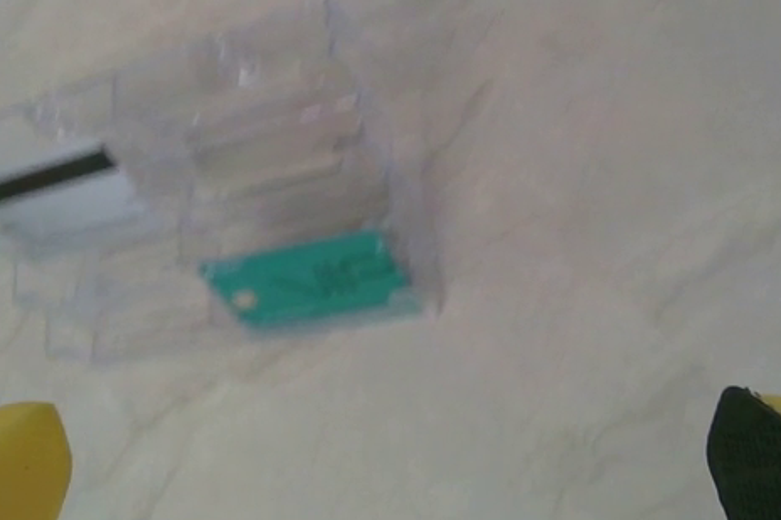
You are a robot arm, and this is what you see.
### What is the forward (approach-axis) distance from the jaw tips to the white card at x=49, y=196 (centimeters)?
Along where the gripper points, the separation between its tips and the white card at x=49, y=196 is 19.1 centimeters.

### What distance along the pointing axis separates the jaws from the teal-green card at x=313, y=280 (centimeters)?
Moving straight along its axis, the tool tip reaches the level of the teal-green card at x=313, y=280 after 16.6 centimeters.

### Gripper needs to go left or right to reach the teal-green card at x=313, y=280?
Relative to the end effector, the teal-green card at x=313, y=280 falls on the left.

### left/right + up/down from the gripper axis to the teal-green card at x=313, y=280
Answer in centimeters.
To center the teal-green card at x=313, y=280 on the tool axis, the gripper moves 3.1 centimeters to the left and 8.8 centimeters down.

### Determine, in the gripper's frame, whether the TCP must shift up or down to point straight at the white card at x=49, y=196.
For pointing at the white card at x=49, y=196, the required vertical shift in the gripper frame is down.

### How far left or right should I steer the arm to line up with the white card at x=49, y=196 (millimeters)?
The left/right gap between the gripper fingers and the white card at x=49, y=196 measures 150 millimeters to the left.

